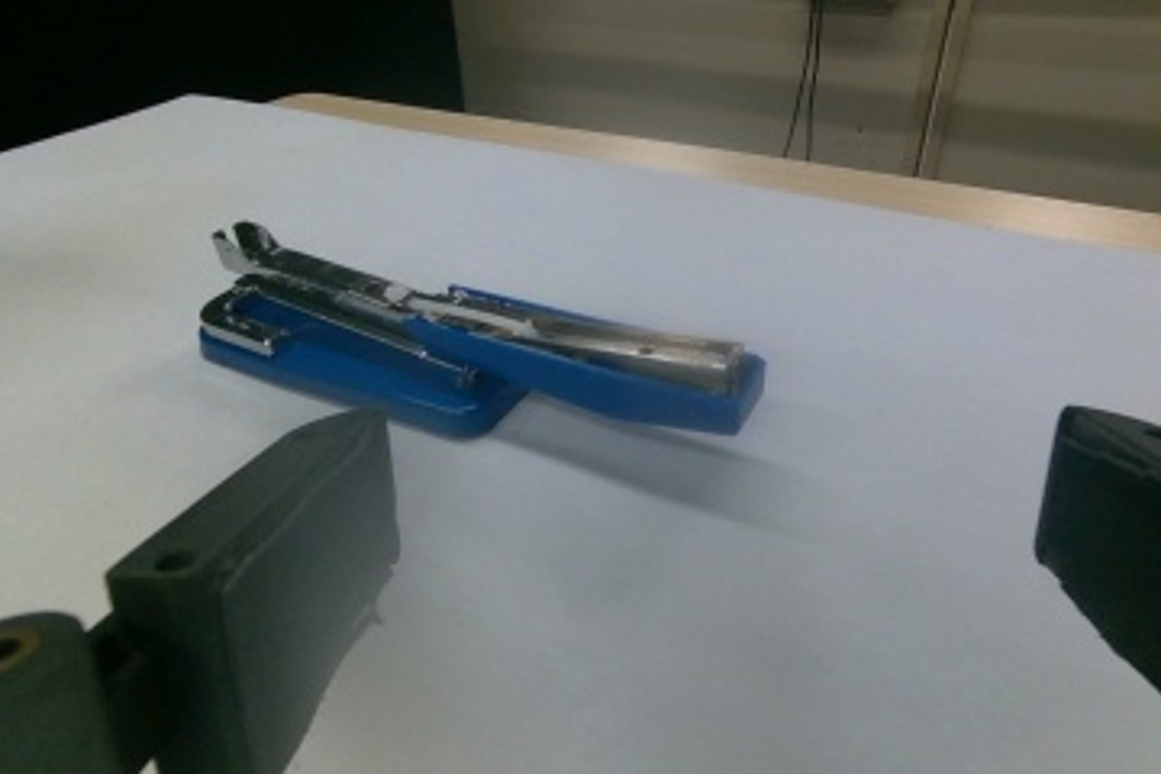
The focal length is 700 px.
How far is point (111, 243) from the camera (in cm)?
34.6
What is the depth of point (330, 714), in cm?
15.4
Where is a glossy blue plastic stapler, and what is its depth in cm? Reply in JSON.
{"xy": [436, 359], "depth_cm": 22.6}
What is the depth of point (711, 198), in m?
0.365
